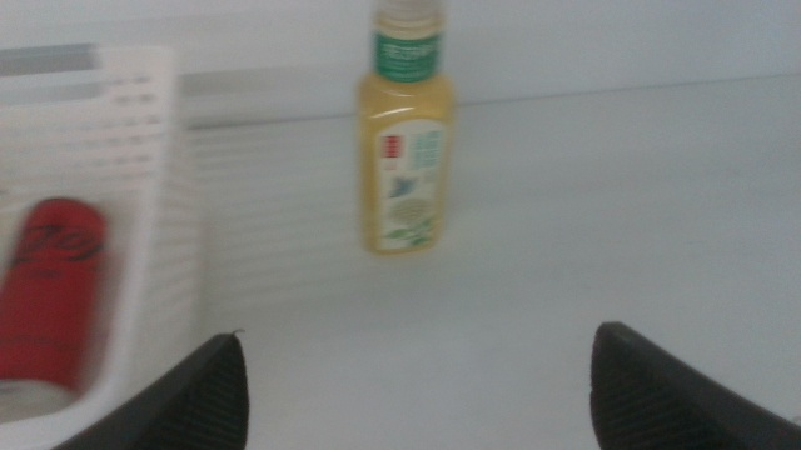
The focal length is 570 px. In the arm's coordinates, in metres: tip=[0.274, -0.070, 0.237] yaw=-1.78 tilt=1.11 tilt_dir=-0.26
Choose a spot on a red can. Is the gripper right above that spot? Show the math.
Red can: pixel (51, 294)
Where the gripper would land: below the picture
Offset right in the picture ≈ -0.187 m
Offset up in the picture ≈ 0.132 m
Picture right, in the arm's axes = (cos(yaw), sin(yaw)) = (cos(-1.78), sin(-1.78)) = (-0.208, -0.978)
Picture up, in the arm's axes = (-sin(yaw), cos(yaw)) = (0.978, -0.208)
Move = offset right * picture right + offset up * picture up = -0.187 * (-0.208, -0.978) + 0.132 * (0.978, -0.208) = (0.168, 0.155) m
Target = tip + move = (0.274, -0.070) + (0.168, 0.155) = (0.442, 0.085) m
Length of the move = sqrt(0.168^2 + 0.155^2) = 0.229 m
Lined up (within 0.02 m)? 0.229 >= 0.02, so no
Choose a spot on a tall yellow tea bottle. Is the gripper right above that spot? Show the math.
Tall yellow tea bottle: pixel (403, 149)
Where the gripper would land: below the picture
Offset right in the picture ≈ 0.009 m
Offset up in the picture ≈ 0.222 m
Picture right, in the arm's axes = (cos(yaw), sin(yaw)) = (cos(-1.78), sin(-1.78)) = (-0.208, -0.978)
Picture up, in the arm's axes = (-sin(yaw), cos(yaw)) = (0.978, -0.208)
Move = offset right * picture right + offset up * picture up = 0.009 * (-0.208, -0.978) + 0.222 * (0.978, -0.208) = (0.215, -0.055) m
Target = tip + move = (0.274, -0.070) + (0.215, -0.055) = (0.489, -0.125) m
Length of the move = sqrt(0.215^2 + (-0.055)^2) = 0.222 m
Lined up (within 0.02 m)? 0.222 >= 0.02, so no
